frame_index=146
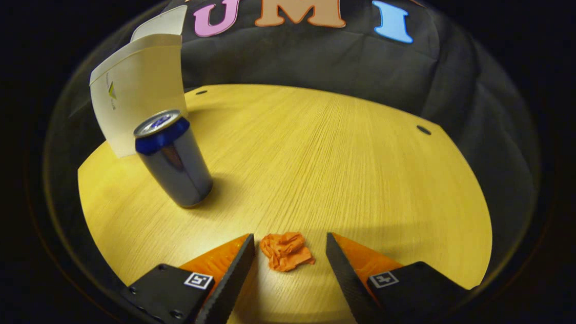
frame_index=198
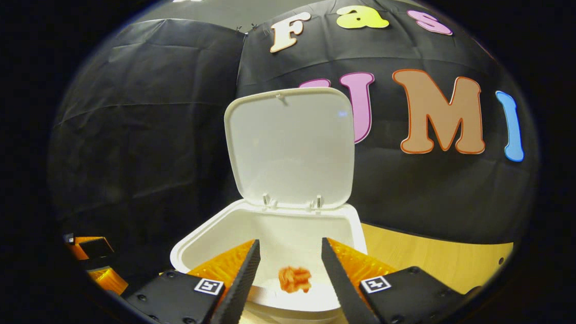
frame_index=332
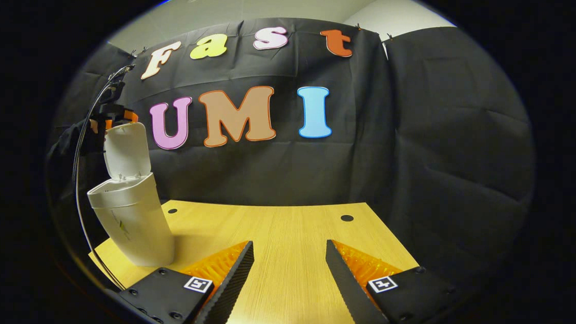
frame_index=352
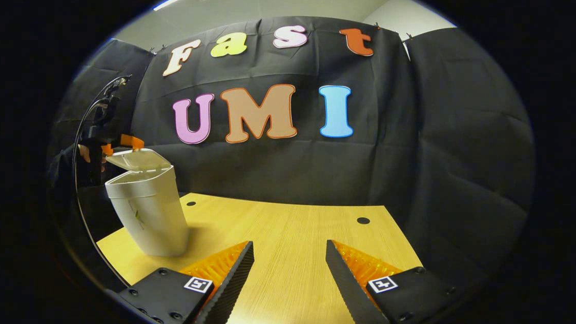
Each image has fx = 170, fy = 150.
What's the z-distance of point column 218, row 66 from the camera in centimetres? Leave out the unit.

74.6

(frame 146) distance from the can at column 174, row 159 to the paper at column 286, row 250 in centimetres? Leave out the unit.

13.7

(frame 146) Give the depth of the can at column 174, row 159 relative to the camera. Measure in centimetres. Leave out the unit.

12.9

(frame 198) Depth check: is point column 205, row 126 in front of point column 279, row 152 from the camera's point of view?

no

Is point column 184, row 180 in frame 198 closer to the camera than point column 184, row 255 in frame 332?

no

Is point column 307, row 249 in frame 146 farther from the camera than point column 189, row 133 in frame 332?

no

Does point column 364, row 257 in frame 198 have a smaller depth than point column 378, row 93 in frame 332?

yes

